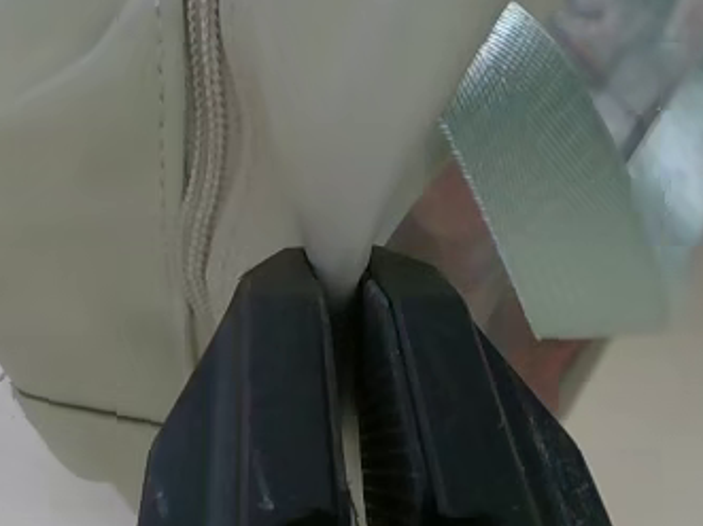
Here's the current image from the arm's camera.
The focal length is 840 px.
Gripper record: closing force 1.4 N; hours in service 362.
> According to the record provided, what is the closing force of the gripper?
1.4 N
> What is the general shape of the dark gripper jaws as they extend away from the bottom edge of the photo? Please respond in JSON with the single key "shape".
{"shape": "tapered"}
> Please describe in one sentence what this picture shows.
A close-up view shows the dark jaws of a gripper in front of a pale beige, stitched item with a zipper, beside a strip of ribbed, shiny greenish-grey material.
> What's the range from the camera to pixel (196, 401), in mm? Return JSON.
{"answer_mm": 69}
